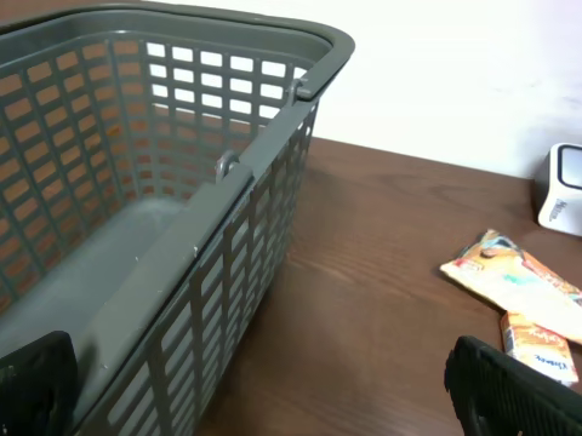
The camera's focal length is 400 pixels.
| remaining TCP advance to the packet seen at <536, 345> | 22 centimetres. |
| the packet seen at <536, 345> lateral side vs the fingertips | Right. |
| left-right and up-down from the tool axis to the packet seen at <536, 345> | 28 centimetres to the right, 21 centimetres down. |
